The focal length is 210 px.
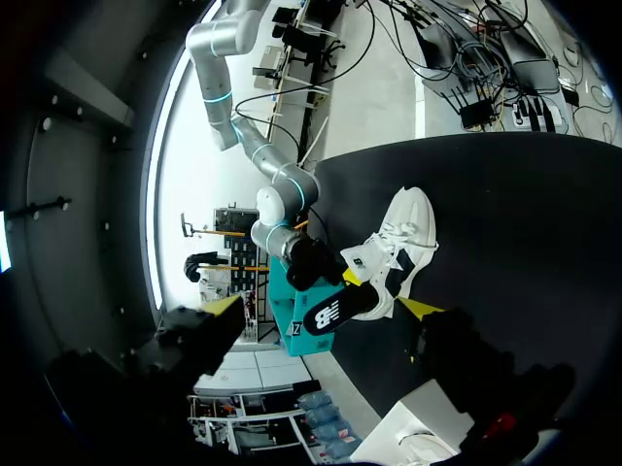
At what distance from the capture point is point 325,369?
2273 millimetres

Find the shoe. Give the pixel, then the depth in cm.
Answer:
(403,244), 32.2 cm

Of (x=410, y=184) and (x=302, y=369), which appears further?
(x=302, y=369)

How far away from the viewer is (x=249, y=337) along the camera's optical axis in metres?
3.093

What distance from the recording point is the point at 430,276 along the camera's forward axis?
33.5cm

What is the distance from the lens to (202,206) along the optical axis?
2.831m

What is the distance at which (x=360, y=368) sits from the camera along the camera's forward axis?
49.0cm

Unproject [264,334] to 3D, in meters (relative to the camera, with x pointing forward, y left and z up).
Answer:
(3.313, 0.938, -1.955)

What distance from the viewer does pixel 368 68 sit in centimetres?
167.2

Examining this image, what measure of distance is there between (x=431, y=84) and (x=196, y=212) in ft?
10.670

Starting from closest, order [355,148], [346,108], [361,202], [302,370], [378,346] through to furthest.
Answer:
[378,346] < [361,202] < [355,148] < [346,108] < [302,370]

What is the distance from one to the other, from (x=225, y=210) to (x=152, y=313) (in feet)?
7.861

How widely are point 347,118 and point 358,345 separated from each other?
227.2cm

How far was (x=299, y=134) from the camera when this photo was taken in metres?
3.265

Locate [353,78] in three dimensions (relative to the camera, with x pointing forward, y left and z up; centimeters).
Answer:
(197.2, -45.3, 182.3)

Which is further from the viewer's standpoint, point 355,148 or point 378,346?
point 355,148

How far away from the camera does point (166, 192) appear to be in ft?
8.348

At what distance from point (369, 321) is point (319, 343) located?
24.3cm
